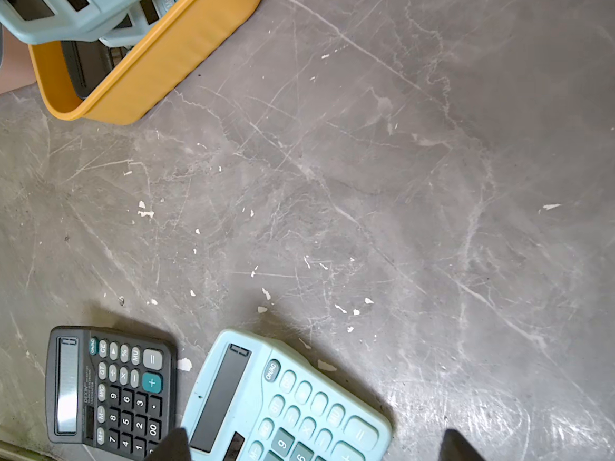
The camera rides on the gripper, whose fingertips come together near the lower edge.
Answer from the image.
1. The orange storage box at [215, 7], left or right of the fingertips, and how much?
a) right by 2.8 inches
b) left by 2.8 inches
b
2. Advance the TCP 20 inches along its approach direction: would it remain short of the orange storage box?
a) No
b) Yes
a
3. Distance between end-effector fingertips and the light-blue calculator at [278, 429]?
a) 8.1 inches
b) 12.3 inches
c) 5.3 inches
a
4. How much farther forward along the gripper's axis is the black calculator at [109, 371] than the fingertips?
a) 3.9 inches
b) 8.4 inches
b
5. Relative to my gripper, is the black calculator at [109, 371] on the left or the right?
a) right
b) left
b
